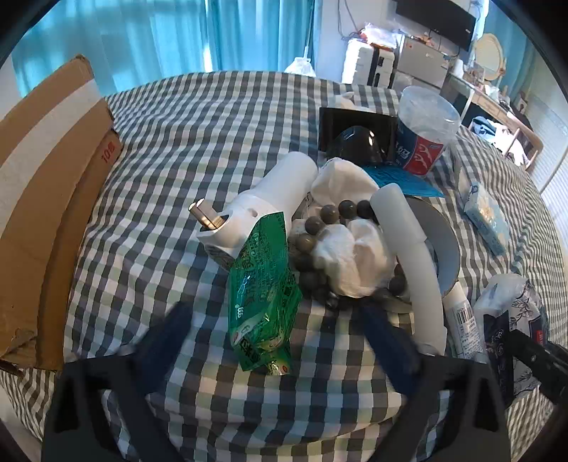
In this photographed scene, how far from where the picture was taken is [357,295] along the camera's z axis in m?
0.107

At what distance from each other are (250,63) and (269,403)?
6.874 feet

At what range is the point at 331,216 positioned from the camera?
127 mm

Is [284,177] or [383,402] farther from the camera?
[284,177]

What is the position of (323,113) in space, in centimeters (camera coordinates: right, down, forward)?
(4.2, -11.4, 16.6)

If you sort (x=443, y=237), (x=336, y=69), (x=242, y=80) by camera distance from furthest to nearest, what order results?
(x=336, y=69) > (x=242, y=80) > (x=443, y=237)

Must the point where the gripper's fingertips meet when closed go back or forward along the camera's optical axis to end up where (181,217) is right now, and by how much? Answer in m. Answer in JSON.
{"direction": "forward", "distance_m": 0.032}

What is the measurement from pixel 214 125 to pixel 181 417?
0.857 ft

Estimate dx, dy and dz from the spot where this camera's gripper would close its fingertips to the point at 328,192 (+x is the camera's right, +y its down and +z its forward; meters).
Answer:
(0.035, -0.067, 0.006)

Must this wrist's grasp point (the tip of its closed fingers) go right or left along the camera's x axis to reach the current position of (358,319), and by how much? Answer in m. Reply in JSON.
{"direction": "right", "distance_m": 0.052}

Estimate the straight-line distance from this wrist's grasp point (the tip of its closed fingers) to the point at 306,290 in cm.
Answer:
1.9

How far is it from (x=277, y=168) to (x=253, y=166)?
0.147 feet

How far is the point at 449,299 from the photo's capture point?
0.395 feet

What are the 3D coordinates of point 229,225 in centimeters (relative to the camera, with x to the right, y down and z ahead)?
(-2.4, -0.9, 10.8)

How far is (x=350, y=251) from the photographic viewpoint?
10.7cm

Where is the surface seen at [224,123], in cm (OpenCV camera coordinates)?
(-5.7, -13.3, 21.2)

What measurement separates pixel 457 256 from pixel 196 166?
0.755ft

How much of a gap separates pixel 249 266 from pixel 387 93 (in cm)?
30.8

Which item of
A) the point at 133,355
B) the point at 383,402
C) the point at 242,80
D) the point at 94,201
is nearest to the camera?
the point at 133,355

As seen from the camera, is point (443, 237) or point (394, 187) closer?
point (394, 187)

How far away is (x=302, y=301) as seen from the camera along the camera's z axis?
0.129m

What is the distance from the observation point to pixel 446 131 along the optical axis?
13.1 centimetres

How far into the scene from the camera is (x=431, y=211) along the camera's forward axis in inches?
5.21

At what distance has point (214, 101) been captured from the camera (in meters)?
0.234

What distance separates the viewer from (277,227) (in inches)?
3.72

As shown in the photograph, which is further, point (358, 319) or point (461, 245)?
point (461, 245)

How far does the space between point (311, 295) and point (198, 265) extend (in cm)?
7.7
